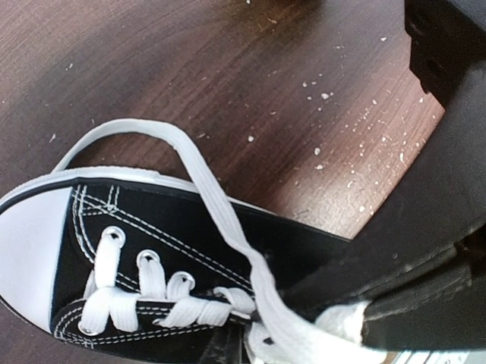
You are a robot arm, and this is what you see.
Looking through the wrist camera, do I go up or down to face the shoe at pixel (140,265) head-on? Answer in a sentence. Head up to aim at the shoe at pixel (140,265).
Estimate the left/right move needed to align the gripper with the shoe at pixel (140,265). I need it in inches. Answer in a sentence. It comes to 2 in left.
